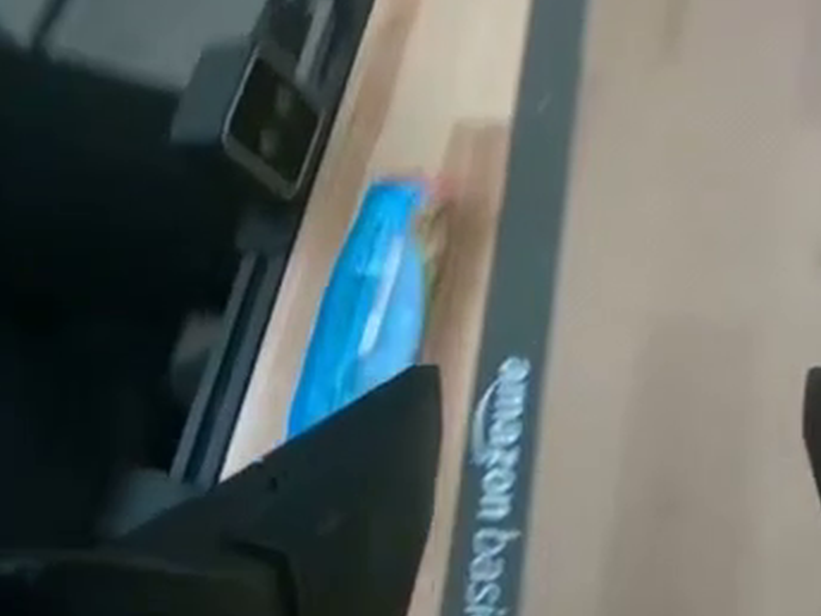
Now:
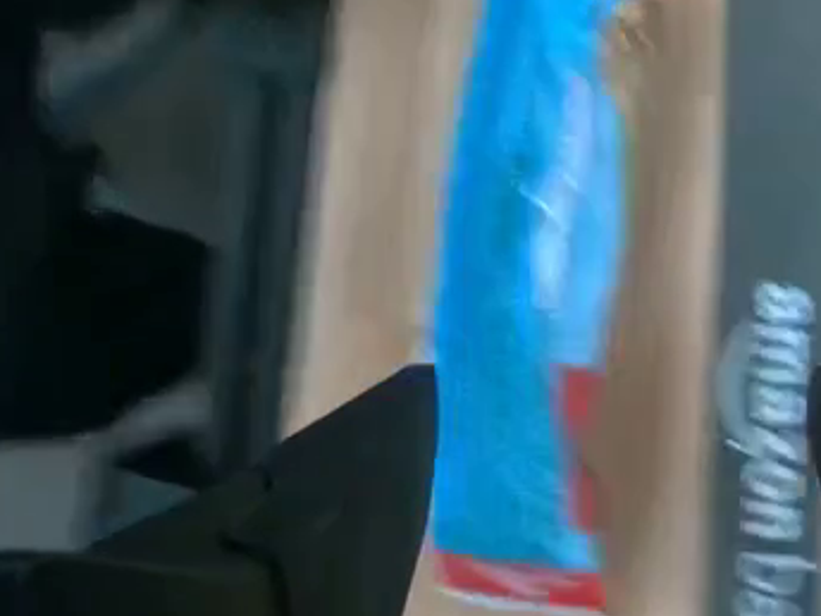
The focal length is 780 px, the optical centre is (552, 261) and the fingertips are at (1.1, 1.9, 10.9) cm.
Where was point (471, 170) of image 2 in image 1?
[339, 283]
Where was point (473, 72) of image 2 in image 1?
[351, 235]
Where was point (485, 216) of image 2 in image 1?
[343, 305]
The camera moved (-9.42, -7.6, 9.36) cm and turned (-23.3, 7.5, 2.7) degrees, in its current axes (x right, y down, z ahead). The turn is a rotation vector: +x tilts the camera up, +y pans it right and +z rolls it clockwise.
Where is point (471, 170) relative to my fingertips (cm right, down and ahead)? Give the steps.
Same point in image 1: (339, 283)
Lens distortion: small
Corrected for the turn = (339, 283) rotated by (23.3, -7.5, -2.7) degrees = (196, -42)
Shift in x = 196 - 471 = -275 px
Pixels from centre = 196 - 552 = -356 px
Depth = (focal length · move right - pixels from centre · move ahead) / shift = (780 · (-9.42) - (-356) · 9.36) / (-275) = (-7347.6 - (-3332.16)) / (-275) = -4015.44 / (-275) = 14.6 cm
Right of the camera = (x - centre x) · depth / focal length = (471 - 552) · 14.6 / 780 = -1.5 cm
Down from the camera = (y - centre y) · depth / focal length = (170 - 261) · 14.6 / 780 = -1.7 cm
Offset = (right, down, depth) - fingertips = (-1.5, -1.7, 14.6) - (1.1, 1.9, 10.9) = (-2.6, -3.6, 3.7) cm
Would closing now pinch that exact spot? no
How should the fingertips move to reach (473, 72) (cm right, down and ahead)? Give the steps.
Same point in image 1: (351, 235)
Lens distortion: small
Corrected for the turn = (351, 235) rotated by (23.3, -7.5, -2.7) degrees = (199, -102)
Shift in x = 199 - 473 = -274 px
Pixels from centre = 199 - 552 = -353 px
Depth = (focal length · move right - pixels from centre · move ahead) / shift = (780 · (-9.42) - (-353) · 9.36) / (-274) = (-7347.6 - (-3304.08)) / (-274) = -4043.52 / (-274) = 14.8 cm
Right of the camera = (x - centre x) · depth / focal length = (473 - 552) · 14.8 / 780 = -1.5 cm
Down from the camera = (y - centre y) · depth / focal length = (72 - 261) · 14.8 / 780 = -3.6 cm
Offset = (right, down, depth) - fingertips = (-1.5, -3.6, 14.8) - (1.1, 1.9, 10.9) = (-2.6, -5.5, 3.9) cm
Would closing now pinch that exact spot? no
